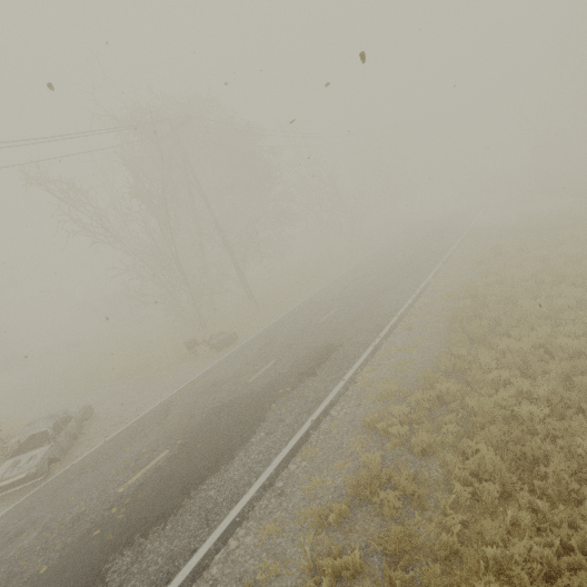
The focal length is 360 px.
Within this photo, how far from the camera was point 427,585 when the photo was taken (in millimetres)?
4940

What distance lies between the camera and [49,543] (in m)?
8.10

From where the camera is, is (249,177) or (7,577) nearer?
(7,577)

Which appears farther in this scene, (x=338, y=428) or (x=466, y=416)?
(x=338, y=428)

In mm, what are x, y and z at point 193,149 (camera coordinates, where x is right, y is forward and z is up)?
(-7762, 29255, 11304)

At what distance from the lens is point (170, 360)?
18.9 metres

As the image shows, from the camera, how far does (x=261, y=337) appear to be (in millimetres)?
17240

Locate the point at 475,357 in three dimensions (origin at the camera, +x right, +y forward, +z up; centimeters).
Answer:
(535, 1004, -189)

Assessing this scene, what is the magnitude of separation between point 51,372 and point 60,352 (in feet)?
23.1

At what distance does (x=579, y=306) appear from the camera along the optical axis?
10.7 metres

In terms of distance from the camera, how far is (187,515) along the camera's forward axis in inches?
297

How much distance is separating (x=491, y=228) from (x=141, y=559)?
85.6 feet

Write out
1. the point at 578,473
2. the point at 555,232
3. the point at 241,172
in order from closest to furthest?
the point at 578,473, the point at 555,232, the point at 241,172

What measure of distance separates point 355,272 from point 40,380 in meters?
22.5

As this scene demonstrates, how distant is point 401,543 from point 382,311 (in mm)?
10620

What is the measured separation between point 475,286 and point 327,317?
6.50 m

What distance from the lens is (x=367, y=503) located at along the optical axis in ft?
21.4

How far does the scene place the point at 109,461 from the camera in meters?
10.7

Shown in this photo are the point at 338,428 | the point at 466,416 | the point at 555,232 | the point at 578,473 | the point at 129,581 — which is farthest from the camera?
the point at 555,232

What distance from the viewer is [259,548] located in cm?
640

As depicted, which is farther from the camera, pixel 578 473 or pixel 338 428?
pixel 338 428
